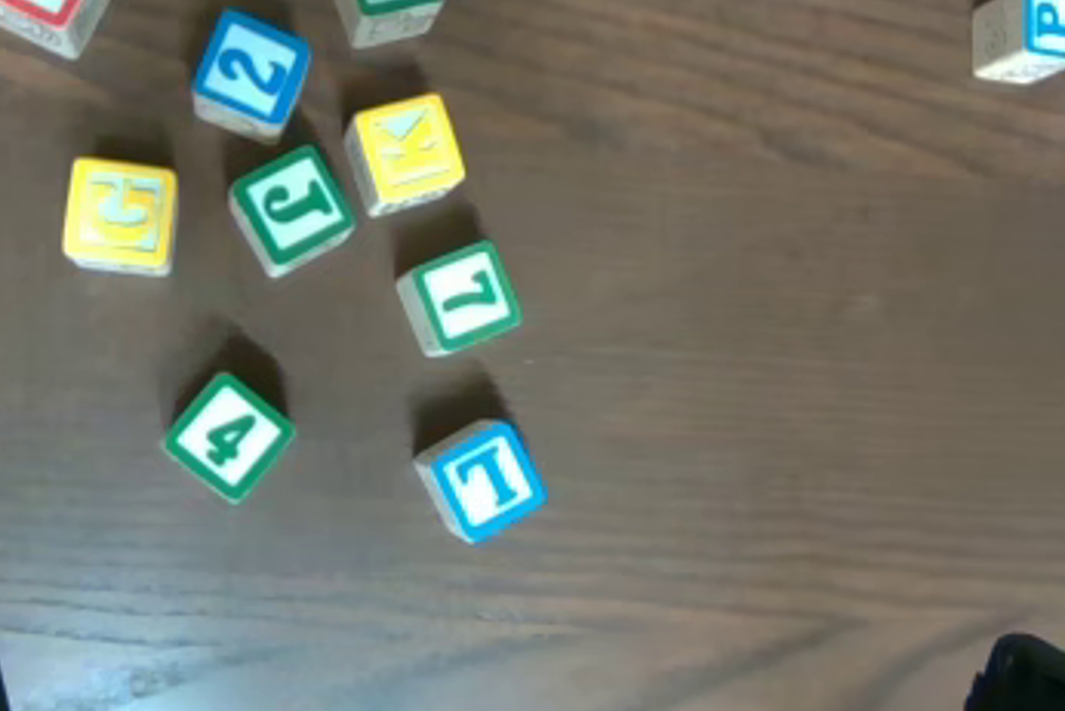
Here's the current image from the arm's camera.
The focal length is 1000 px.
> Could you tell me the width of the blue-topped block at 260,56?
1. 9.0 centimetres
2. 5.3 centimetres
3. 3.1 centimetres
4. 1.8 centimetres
3. 3.1 centimetres
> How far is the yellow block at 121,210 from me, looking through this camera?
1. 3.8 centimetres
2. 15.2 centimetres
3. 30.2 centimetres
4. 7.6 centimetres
3. 30.2 centimetres
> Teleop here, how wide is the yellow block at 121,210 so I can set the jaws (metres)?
0.030 metres
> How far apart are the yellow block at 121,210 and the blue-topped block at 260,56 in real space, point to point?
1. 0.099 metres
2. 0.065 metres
2. 0.065 metres
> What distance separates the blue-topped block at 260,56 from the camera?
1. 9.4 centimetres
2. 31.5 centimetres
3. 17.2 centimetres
2. 31.5 centimetres
